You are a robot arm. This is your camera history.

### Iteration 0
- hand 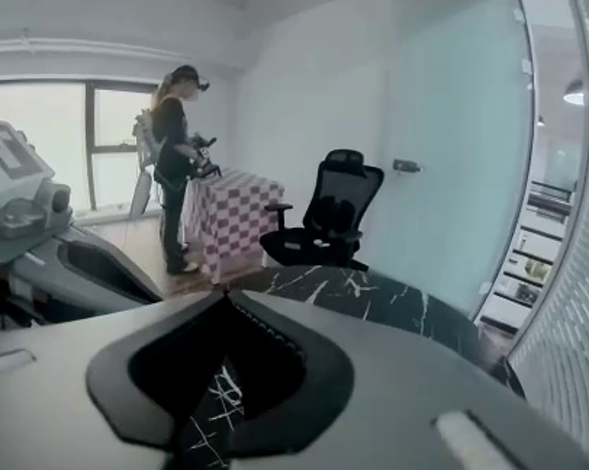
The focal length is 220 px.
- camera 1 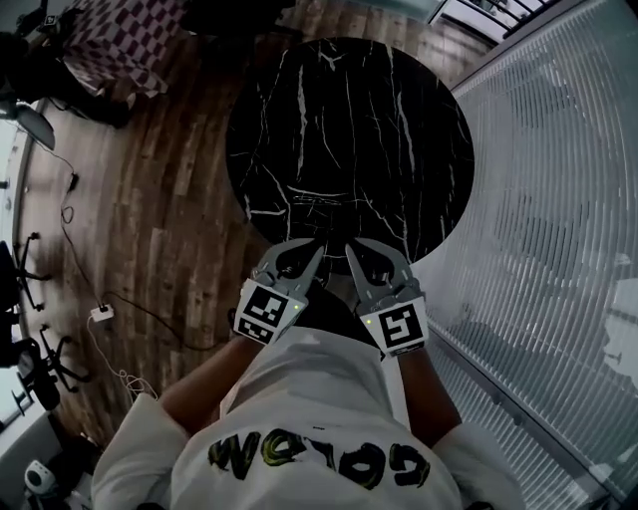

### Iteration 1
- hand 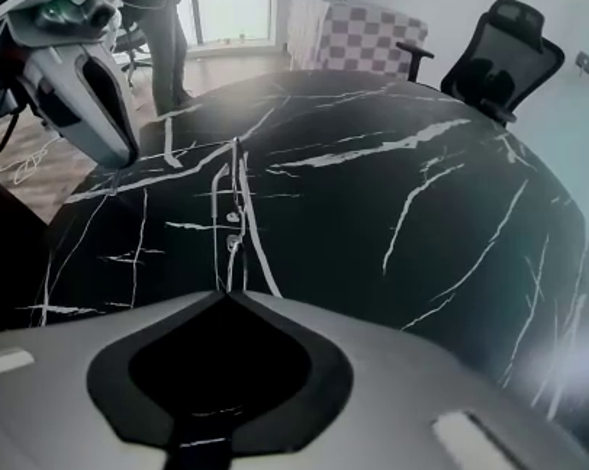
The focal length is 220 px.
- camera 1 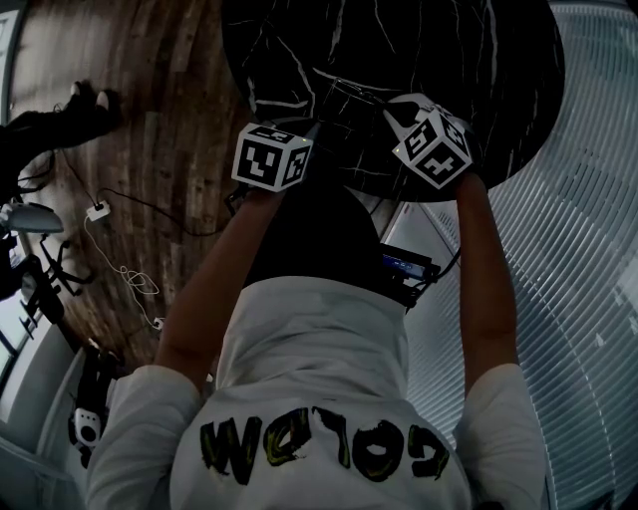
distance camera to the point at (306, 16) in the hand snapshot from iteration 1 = 3 ft
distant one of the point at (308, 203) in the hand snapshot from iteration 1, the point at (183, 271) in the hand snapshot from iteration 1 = the point at (308, 203) in the hand snapshot from iteration 1
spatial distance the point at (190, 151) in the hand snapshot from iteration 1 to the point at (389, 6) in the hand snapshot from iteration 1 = 9 ft
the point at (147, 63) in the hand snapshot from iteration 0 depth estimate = 6 ft
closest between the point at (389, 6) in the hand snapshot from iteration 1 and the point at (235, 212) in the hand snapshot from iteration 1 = the point at (235, 212) in the hand snapshot from iteration 1
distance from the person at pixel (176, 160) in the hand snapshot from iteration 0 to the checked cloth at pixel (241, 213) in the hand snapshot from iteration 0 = 2 ft
